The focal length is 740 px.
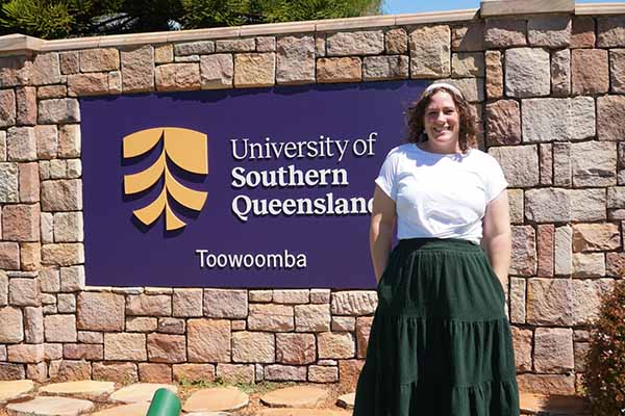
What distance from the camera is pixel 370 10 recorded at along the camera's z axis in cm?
912

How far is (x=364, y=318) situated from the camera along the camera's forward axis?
489cm

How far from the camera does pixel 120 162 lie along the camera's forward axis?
17.4 ft

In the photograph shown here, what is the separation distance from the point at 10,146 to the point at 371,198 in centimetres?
266

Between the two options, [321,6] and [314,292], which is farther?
[321,6]

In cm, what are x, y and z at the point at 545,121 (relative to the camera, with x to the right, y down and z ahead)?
(145, -54, 461)

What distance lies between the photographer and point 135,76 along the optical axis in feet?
17.2

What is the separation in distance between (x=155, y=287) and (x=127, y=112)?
1260 mm

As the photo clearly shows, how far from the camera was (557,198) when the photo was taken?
4.59 meters

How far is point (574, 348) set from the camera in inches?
185

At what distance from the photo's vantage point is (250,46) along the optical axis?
198 inches

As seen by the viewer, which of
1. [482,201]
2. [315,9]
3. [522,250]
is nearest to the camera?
[482,201]

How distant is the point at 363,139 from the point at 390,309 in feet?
7.24

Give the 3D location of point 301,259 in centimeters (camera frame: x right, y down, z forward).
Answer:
(-7, 35, 502)

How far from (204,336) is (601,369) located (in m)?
2.60

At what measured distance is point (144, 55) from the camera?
520cm

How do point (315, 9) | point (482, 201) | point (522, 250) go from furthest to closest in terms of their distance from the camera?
point (315, 9) > point (522, 250) > point (482, 201)

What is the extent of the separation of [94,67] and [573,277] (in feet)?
11.7

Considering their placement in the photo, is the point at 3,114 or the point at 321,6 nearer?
the point at 3,114

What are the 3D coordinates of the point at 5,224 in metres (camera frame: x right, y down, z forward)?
(-2.23, 0.12, 5.39)

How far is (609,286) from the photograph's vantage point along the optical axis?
4.65 metres

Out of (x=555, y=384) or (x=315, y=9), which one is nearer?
(x=555, y=384)

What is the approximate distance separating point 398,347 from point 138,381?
2.96 m
